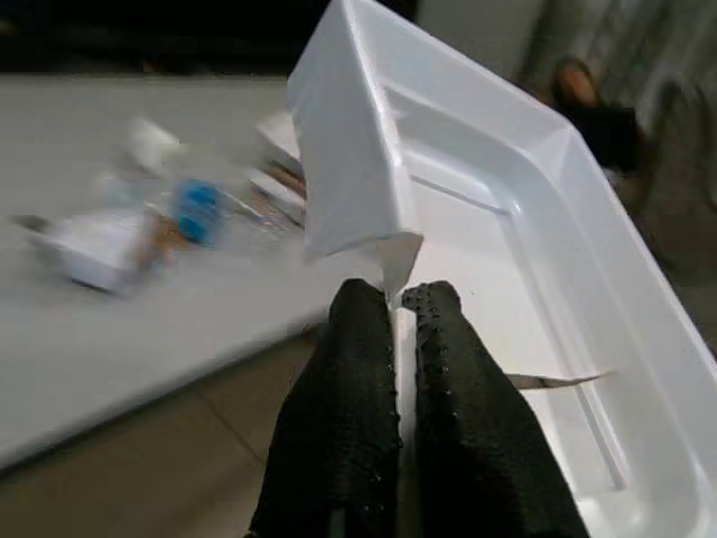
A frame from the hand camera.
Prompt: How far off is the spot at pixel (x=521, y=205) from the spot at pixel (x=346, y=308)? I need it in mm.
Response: 155 millimetres

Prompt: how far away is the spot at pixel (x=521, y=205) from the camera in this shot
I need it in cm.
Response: 21.0 centimetres

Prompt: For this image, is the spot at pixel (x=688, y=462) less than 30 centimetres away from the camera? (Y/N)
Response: Y

